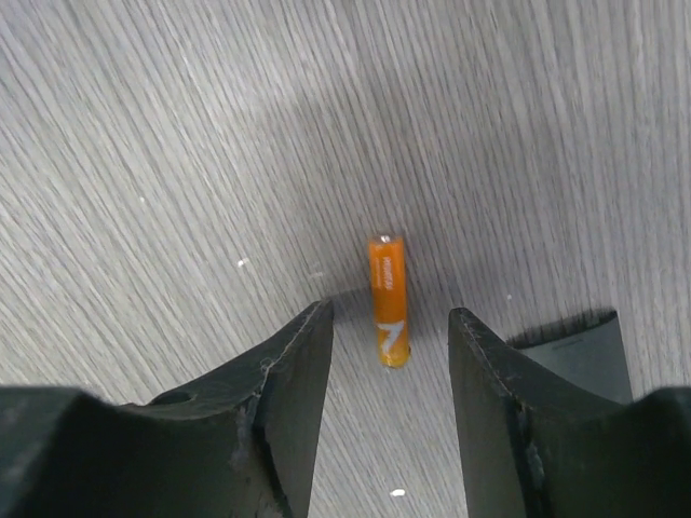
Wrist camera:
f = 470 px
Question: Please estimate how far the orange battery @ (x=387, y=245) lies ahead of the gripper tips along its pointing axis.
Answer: 0.010 m.

